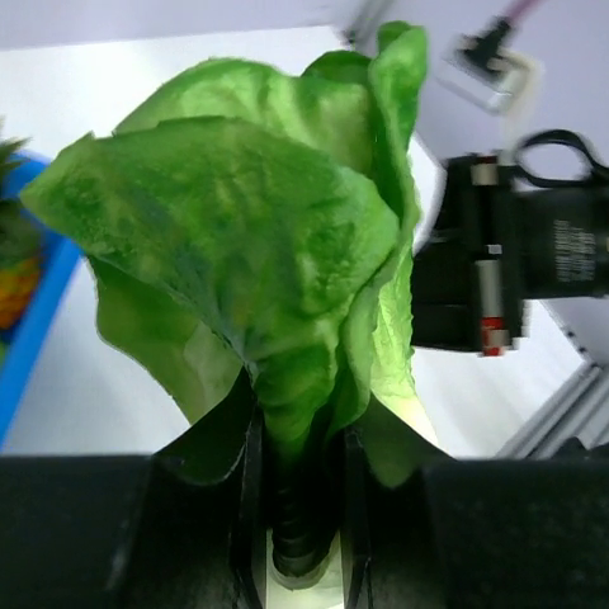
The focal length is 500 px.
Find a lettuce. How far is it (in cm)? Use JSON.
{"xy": [242, 216], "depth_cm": 8.3}
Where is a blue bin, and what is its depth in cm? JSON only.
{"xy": [26, 336], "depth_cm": 32.5}
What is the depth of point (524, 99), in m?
0.24
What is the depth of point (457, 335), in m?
0.27
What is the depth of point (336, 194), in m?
0.08
